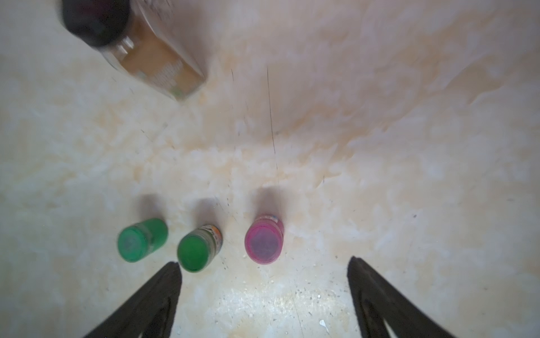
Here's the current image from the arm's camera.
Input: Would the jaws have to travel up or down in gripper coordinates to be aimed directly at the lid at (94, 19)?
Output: up
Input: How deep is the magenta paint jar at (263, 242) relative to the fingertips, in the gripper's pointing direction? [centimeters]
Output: 5.3
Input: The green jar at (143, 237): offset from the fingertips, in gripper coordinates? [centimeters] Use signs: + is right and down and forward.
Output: -11.7, 5.4, 7.0
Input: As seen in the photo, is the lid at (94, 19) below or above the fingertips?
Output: Above.
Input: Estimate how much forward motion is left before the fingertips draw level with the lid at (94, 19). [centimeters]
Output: 7.7
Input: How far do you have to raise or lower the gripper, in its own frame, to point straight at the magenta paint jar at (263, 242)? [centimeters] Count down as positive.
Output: 4.0
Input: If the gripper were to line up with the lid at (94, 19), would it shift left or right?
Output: left
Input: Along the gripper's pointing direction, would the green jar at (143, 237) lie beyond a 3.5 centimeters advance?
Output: Yes.
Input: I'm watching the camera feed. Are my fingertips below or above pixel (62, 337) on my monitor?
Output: Above.
